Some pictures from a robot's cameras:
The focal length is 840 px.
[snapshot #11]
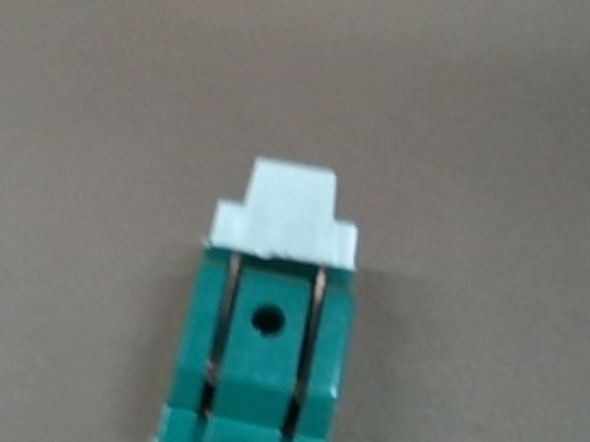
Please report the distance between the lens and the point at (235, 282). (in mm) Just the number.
216

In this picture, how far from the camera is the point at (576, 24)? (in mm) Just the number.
321

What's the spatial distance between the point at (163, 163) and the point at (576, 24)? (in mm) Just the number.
163

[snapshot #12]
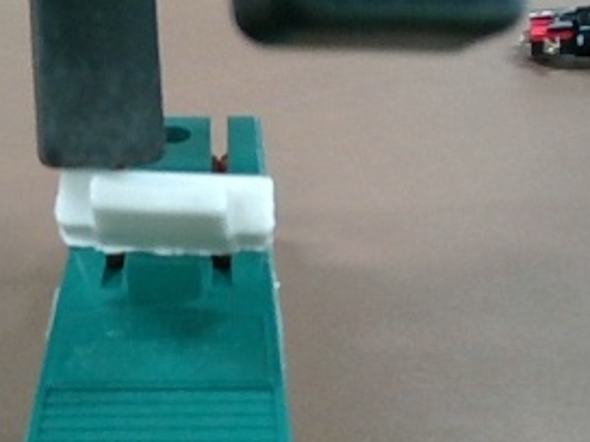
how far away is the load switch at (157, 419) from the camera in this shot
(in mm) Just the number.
135

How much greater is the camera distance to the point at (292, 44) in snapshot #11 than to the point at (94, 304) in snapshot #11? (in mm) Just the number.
48

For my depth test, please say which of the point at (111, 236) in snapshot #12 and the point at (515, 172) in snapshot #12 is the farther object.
point at (515, 172) in snapshot #12

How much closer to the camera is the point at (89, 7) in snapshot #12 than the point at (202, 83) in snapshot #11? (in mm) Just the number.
144

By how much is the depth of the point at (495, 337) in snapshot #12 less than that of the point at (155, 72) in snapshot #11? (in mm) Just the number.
85

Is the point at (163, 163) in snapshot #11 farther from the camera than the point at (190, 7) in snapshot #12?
no

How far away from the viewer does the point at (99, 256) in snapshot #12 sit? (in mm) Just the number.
172

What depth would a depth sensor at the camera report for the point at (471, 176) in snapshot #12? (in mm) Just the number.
276

